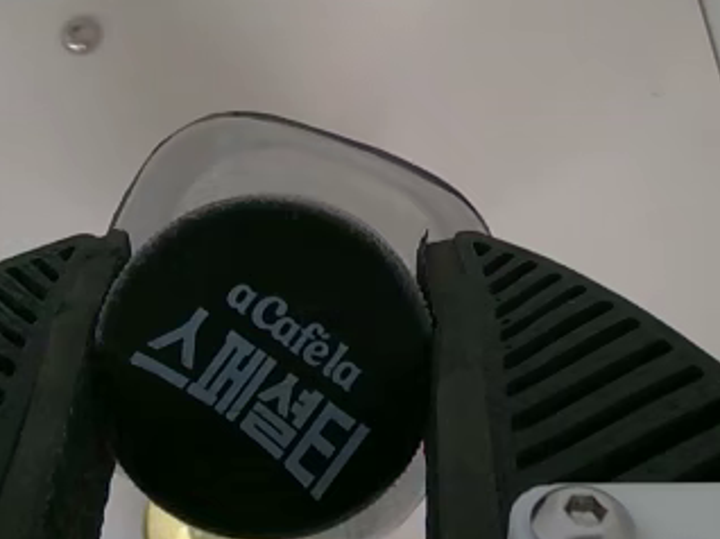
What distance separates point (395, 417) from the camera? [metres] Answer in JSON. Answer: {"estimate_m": 0.096}
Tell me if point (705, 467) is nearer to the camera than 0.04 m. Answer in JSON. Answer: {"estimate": false}
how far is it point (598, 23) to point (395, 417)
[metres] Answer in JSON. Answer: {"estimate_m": 0.263}
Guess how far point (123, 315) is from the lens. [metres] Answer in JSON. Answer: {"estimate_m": 0.095}
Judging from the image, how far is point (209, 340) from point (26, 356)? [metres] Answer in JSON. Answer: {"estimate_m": 0.019}
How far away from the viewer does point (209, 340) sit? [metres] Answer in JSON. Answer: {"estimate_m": 0.095}
